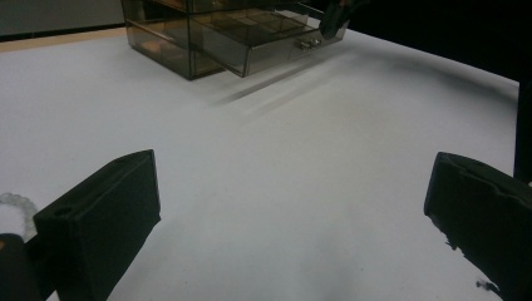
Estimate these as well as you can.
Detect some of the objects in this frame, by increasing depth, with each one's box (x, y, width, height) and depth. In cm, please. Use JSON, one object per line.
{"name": "clear beaded bracelet", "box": [0, 193, 38, 49], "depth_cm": 15.8}
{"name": "transparent brown drawer box", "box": [122, 0, 223, 79], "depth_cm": 25.7}

